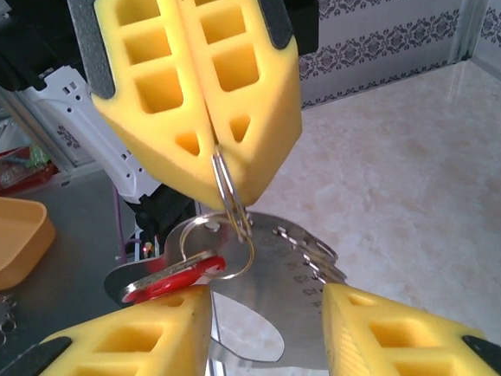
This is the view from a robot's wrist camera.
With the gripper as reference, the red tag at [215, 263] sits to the left.
